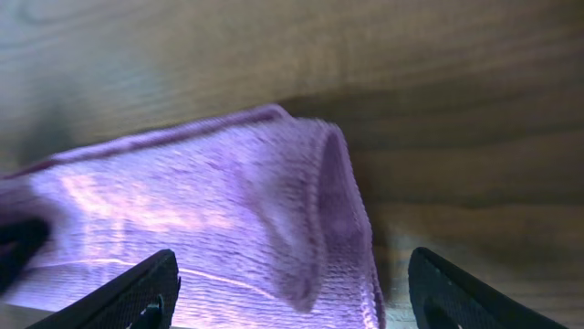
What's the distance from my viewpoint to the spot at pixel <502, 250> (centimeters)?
Looks like 11.5 cm.
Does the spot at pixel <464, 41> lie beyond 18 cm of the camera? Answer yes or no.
No
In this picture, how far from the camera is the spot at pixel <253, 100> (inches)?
Around 6.8 in.
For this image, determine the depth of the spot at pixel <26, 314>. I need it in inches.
Maybe 9.5 in.
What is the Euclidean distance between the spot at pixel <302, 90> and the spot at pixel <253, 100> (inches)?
approx 1.2 in
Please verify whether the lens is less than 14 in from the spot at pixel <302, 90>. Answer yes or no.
Yes
